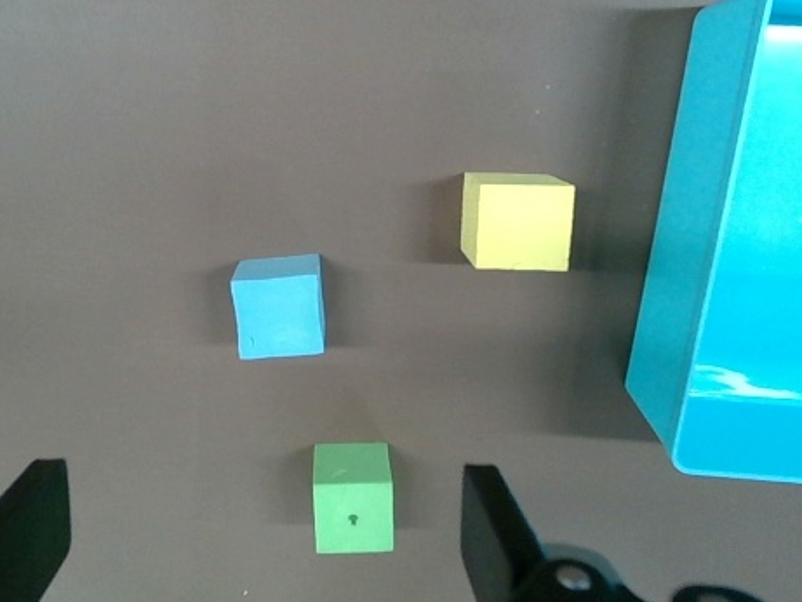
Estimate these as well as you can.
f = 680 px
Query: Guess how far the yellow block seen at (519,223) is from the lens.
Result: About 45.4 cm
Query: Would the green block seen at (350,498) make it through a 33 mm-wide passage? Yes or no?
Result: No
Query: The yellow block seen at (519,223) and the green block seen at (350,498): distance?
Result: About 24.3 cm
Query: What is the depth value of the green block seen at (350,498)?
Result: About 51.2 cm
